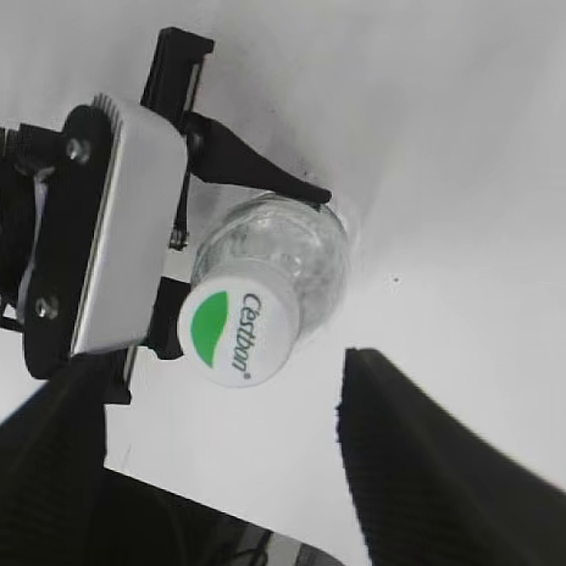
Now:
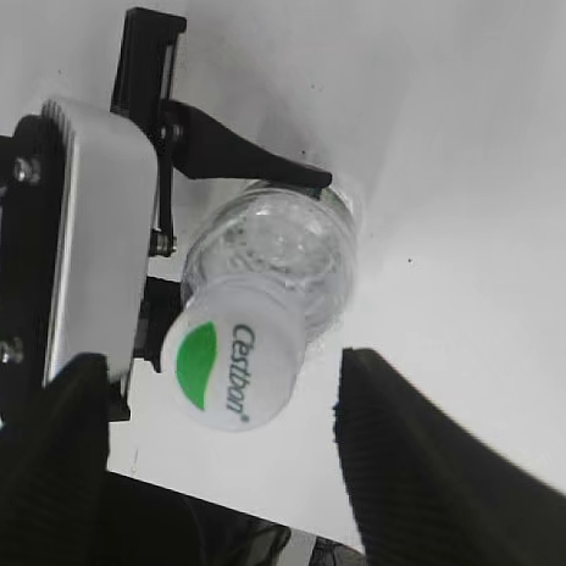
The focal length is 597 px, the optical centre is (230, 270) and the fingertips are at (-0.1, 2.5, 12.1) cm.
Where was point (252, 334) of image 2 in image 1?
[259, 302]
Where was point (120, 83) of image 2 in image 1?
[149, 92]
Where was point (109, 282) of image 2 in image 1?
[136, 258]
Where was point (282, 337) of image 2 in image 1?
[284, 306]
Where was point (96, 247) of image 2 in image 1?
[130, 225]
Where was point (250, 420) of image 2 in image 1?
[251, 377]
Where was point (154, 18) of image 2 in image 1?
[186, 38]
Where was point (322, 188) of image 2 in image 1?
[321, 204]
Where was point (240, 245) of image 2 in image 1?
[245, 244]
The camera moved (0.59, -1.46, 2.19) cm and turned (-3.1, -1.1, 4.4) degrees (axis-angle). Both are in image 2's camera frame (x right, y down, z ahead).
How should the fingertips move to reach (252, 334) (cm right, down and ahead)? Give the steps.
Match in image 1: (259, 302)
Lens distortion: small
Corrected for the turn = (259, 302) rotated by (3.1, 1.1, -4.4) degrees = (272, 267)
Parallax in y = 267 - 334 = -67 px
Pixels from centre = 267 - 270 = -3 px
Depth = (focal length × move down - pixels from centre × move ahead) / parallax = (597 × (-1.46) - (-3) × 2.19) / (-67) = (-871.62 - (-6.57)) / (-67) = -865.05 / (-67) = 12.9 cm
Right of the camera = (x - centre x) × depth / focal length = (252 - 230) × 12.9 / 597 = 0.5 cm
Down from the camera = (y - centre y) × depth / focal length = (334 - 270) × 12.9 / 597 = 1.4 cm
From the fingertips = (right, down, depth) - fingertips = (0.5, 1.4, 12.9) - (-0.1, 2.5, 12.1) = (0.6, -1.1, 0.8) cm
Would the fingertips close on that exact spot? maybe
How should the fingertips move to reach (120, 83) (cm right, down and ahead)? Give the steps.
Match in image 1: (149, 92)
Lens distortion: small
Corrected for the turn = (149, 92) rotated by (3.1, 1.1, -4.4) degrees = (144, 63)
Parallax in x = 144 - 120 = 24 px
Pixels from centre = 144 - 230 = -86 px
Depth = (focal length × move right - pixels from centre × move ahead) / parallax = (597 × 0.59 - (-86) × 2.19) / 24 = (352.23 - (-188.34)) / 24 = 540.57 / 24 = 22.5 cm
Right of the camera = (x - centre x) × depth / focal length = (120 - 230) × 22.5 / 597 = -4.1 cm
Down from the camera = (y - centre y) × depth / focal length = (83 - 270) × 22.5 / 597 = -7.0 cm
From the fingertips = (right, down, depth) - fingertips = (-4.1, -7.0, 22.5) - (-0.1, 2.5, 12.1) = (-4.0, -9.5, 10.4) cm
Would the fingertips close on that exact spot? no
